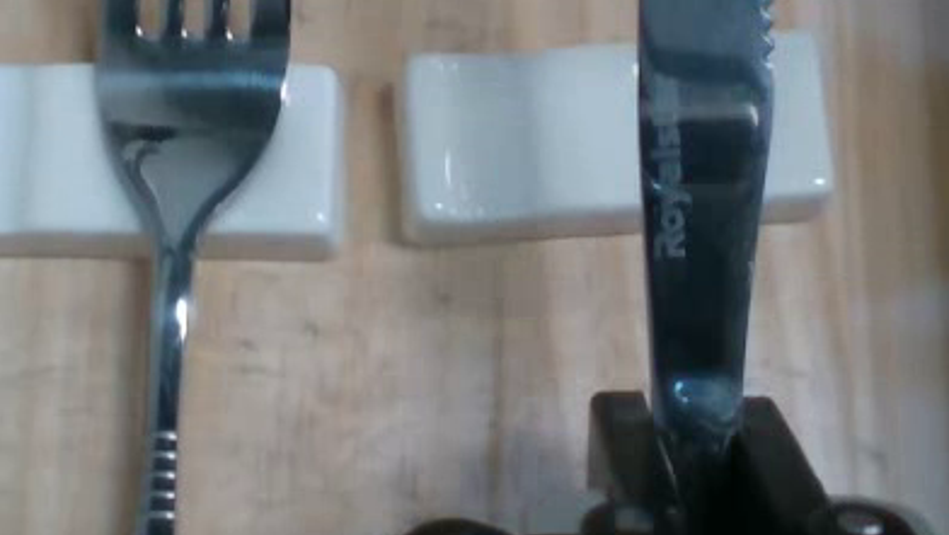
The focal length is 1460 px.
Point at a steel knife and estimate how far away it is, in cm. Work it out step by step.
Pixel: (703, 76)
Edge pixels: (637, 90), (773, 90)
Span in the image = 773 - 637 = 136 px
Physical span ≈ 1.5 cm
Distance = focal length * physical span / span in the image = 1460 * 1.5 / 136 = 16.1 cm
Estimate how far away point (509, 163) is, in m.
0.255
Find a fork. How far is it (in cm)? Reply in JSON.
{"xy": [182, 95], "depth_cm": 24.9}
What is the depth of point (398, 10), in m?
0.278
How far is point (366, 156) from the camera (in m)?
0.270
